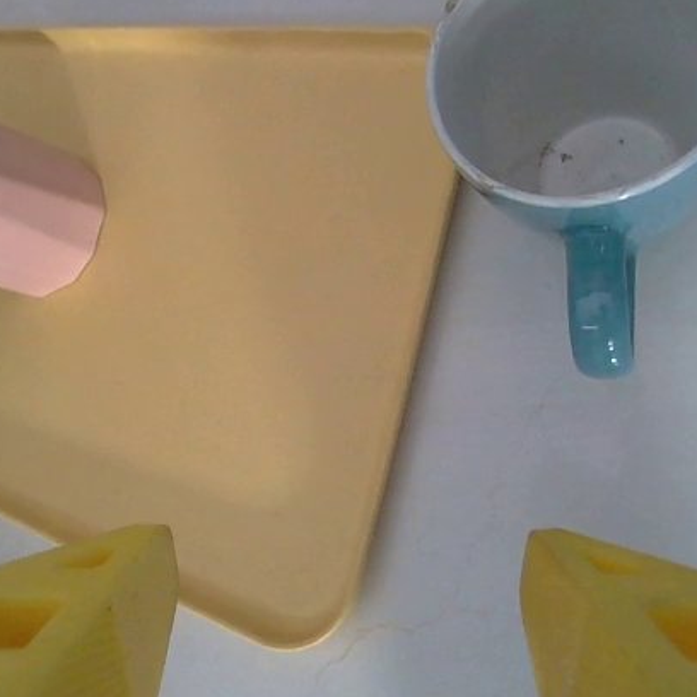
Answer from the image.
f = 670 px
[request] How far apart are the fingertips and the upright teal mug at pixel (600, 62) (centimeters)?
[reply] 19.7 cm.
